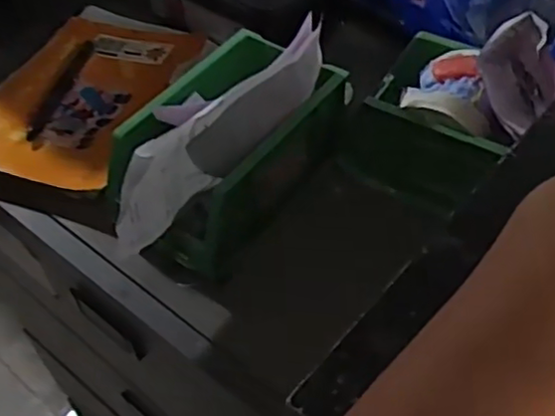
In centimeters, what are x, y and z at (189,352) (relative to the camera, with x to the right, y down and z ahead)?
(-6.0, 9.8, 45.2)

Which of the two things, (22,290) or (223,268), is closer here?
(223,268)

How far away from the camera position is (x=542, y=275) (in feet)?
0.536

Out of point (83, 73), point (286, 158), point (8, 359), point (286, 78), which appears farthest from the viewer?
point (8, 359)

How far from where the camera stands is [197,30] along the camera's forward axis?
64.4 cm

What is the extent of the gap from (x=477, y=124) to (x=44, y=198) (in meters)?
0.333

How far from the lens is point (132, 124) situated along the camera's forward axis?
465 mm

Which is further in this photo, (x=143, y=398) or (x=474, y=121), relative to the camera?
(x=143, y=398)

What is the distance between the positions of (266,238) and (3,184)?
21.4cm

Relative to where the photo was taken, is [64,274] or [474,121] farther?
[64,274]

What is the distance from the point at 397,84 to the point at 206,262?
22.6 cm

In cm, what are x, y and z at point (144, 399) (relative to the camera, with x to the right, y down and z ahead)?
(-12.6, 18.1, 63.2)

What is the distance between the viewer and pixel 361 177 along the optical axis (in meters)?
0.541

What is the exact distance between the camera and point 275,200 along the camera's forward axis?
49.9 centimetres

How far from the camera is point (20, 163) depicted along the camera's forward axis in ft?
1.776

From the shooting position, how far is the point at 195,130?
1.331ft

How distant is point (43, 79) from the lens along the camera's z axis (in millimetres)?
594

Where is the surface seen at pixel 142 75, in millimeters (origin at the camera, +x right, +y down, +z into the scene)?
(-120, -118, 601)

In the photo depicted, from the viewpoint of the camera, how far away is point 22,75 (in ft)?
1.940

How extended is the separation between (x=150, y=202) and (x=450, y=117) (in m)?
0.206

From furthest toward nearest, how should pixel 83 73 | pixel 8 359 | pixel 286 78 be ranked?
pixel 8 359, pixel 83 73, pixel 286 78

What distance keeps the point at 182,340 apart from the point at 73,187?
0.155 meters

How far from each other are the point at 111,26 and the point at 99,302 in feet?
0.940
